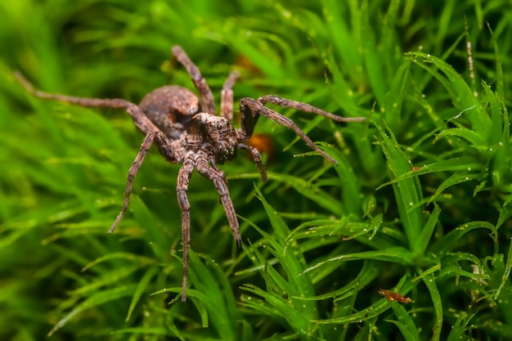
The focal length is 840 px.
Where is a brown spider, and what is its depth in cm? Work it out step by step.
Pixel: (197, 134)
Opposite edges: (25, 87), (364, 119)
Span in pixels = sqrt((364 - 25)^2 + (119 - 87)^2) = 341 px
Actual span ≈ 2.4 cm
Distance = focal length * actual span / span in pixels = 840 * 2.4 / 341 = 5.9 cm
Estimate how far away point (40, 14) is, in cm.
6.9
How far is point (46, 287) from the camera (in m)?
0.061
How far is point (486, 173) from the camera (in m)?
0.051
